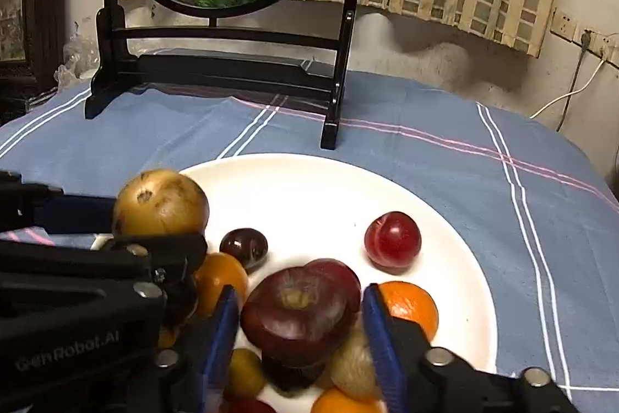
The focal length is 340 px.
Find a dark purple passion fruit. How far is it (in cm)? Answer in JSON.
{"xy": [302, 312], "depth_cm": 10.4}
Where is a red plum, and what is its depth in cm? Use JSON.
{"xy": [391, 240], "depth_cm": 21.3}
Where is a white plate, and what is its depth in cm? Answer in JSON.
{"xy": [319, 188], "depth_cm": 27.3}
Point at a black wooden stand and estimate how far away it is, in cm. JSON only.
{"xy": [219, 78], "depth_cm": 41.7}
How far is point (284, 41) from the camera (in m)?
0.374
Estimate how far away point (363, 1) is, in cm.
83.1
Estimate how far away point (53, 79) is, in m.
1.090
